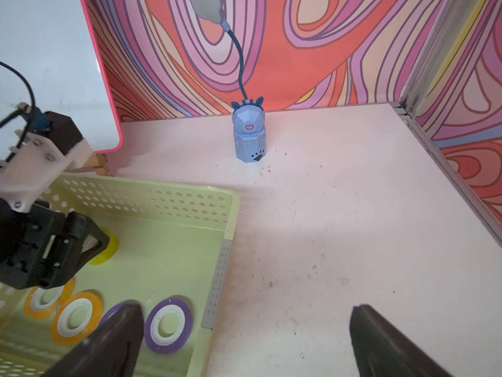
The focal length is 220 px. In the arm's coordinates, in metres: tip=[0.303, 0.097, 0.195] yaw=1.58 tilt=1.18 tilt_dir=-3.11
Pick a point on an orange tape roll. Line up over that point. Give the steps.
Orange tape roll: pixel (67, 336)
Going straight down, the gripper lands at: (260, 365)
Offset right in the picture ≈ -0.229 m
Offset up in the picture ≈ 0.023 m
Picture right, in the arm's axes = (cos(yaw), sin(yaw)) = (cos(1.58), sin(1.58)) = (-0.009, 1.000)
Picture up, in the arm's axes = (-sin(yaw), cos(yaw)) = (-1.000, -0.009)
Move = offset right × picture right + offset up × picture up = -0.229 × (-0.009, 1.000) + 0.023 × (-1.000, -0.009) = (-0.021, -0.229) m
Goal = tip + move = (0.303, 0.097) + (-0.021, -0.229) = (0.282, -0.132) m
Length of the move = √((-0.021)² + (-0.229)²) = 0.230 m
Lined up to begin with (within 0.02 m)? 0.230 ≥ 0.02, so no
